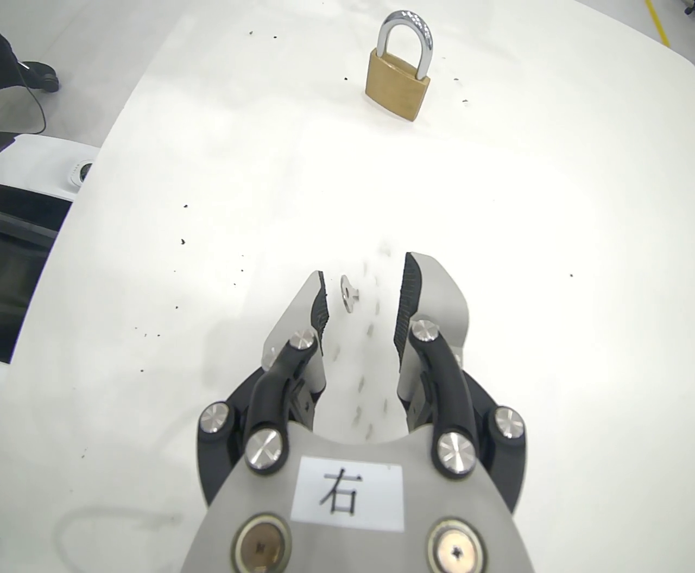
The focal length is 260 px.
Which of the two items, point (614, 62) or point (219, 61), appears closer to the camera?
point (219, 61)

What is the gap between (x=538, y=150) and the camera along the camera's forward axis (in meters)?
0.20

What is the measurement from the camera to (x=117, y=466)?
0.403 ft

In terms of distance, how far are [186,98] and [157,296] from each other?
154 millimetres

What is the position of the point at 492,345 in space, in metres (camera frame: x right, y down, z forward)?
(0.085, 0.046, 0.157)

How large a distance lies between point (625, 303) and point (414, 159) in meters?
0.18

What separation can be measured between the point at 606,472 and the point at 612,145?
0.25m

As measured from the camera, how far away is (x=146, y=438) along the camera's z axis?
0.421ft

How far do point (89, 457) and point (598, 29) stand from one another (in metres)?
0.57

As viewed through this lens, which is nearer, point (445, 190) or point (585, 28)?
point (445, 190)

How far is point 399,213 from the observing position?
175 millimetres

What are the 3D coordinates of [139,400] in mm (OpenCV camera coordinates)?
(-119, 72, 133)

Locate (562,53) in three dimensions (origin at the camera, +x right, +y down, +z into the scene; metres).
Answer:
(0.204, -0.212, 0.233)

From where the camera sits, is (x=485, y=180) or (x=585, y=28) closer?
(x=485, y=180)

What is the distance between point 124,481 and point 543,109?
38.8 centimetres

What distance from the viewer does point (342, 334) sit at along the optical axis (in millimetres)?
150

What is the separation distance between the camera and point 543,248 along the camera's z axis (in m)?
0.18

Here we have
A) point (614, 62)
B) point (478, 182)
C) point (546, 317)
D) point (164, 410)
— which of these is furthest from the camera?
point (614, 62)

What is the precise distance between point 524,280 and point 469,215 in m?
0.06

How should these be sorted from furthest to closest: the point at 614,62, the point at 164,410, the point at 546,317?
the point at 614,62
the point at 546,317
the point at 164,410

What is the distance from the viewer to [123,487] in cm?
12.0

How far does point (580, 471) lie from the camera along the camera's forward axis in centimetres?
14.2

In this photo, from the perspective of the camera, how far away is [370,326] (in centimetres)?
15.2
